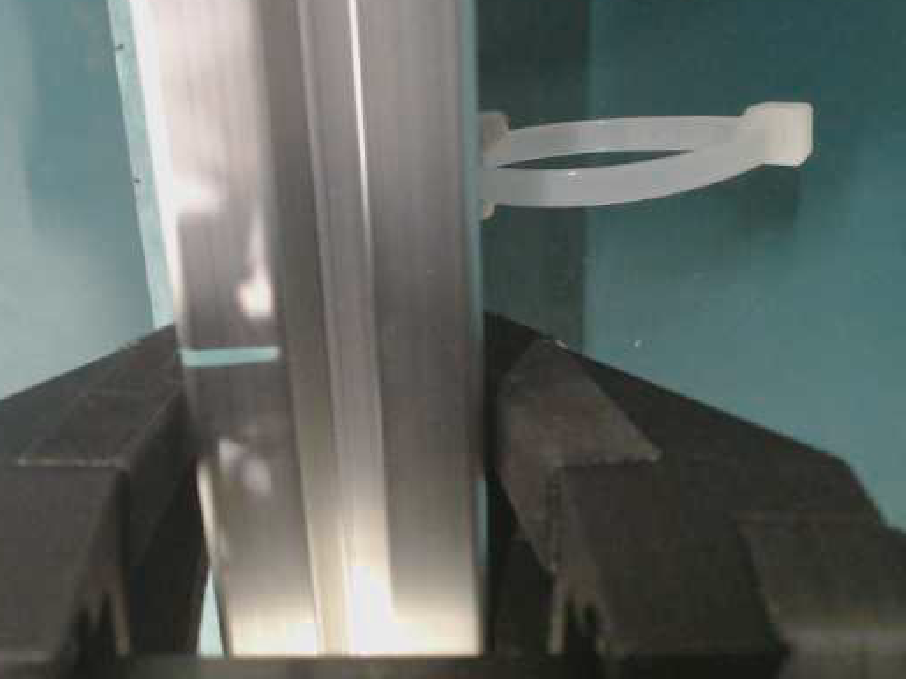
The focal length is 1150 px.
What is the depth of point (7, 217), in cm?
17.2
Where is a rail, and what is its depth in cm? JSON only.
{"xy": [305, 96], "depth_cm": 10.9}
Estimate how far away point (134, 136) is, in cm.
16.7
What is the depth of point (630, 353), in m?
0.181
